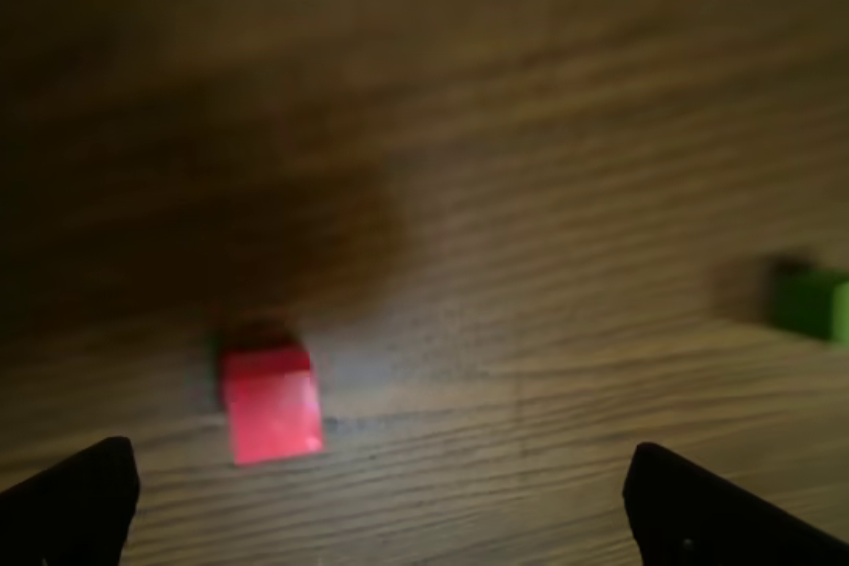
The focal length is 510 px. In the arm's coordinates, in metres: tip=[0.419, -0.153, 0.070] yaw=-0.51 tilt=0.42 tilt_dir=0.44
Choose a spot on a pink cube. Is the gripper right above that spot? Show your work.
Pink cube: pixel (269, 411)
Going straight down, the gripper lands at: (320, 358)
Error right in the picture: about -0.018 m
Error up in the picture: about -0.008 m
Picture right, in the arm's axes = (cos(yaw), sin(yaw)) = (cos(-0.51), sin(-0.51)) = (0.873, -0.488)
Picture up, in the arm's axes = (-sin(yaw), cos(yaw)) = (0.488, 0.873)
Move = error right * picture right + error up * picture up = -0.018 * (0.873, -0.488) + (-0.008) * (0.488, 0.873) = (-0.020, 0.002) m
Goal = tip + move = (0.419, -0.153) + (-0.020, 0.002) = (0.399, -0.151) m
Length of the move = sqrt((-0.020)^2 + 0.002^2) = 0.02010 m
Lined up (within 0.02 m)? 0.02010 >= 0.02, so no
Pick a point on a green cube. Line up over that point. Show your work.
Green cube: pixel (830, 304)
Going straight down, the gripper lands at: (320, 358)
Error right in the picture: about 0.199 m
Error up in the picture: about 0.021 m
Picture right, in the arm's axes = (cos(yaw), sin(yaw)) = (cos(-0.51), sin(-0.51)) = (0.873, -0.488)
Picture up, in the arm's axes = (-sin(yaw), cos(yaw)) = (0.488, 0.873)
Move = error right * picture right + error up * picture up = 0.199 * (0.873, -0.488) + 0.021 * (0.488, 0.873) = (0.184, -0.079) m
Goal = tip + move = (0.419, -0.153) + (0.184, -0.079) = (0.603, -0.232) m
Length of the move = sqrt(0.184^2 + (-0.079)^2) = 0.200 m
Lined up before moving (within 0.02 m)? 0.200 >= 0.02, so no
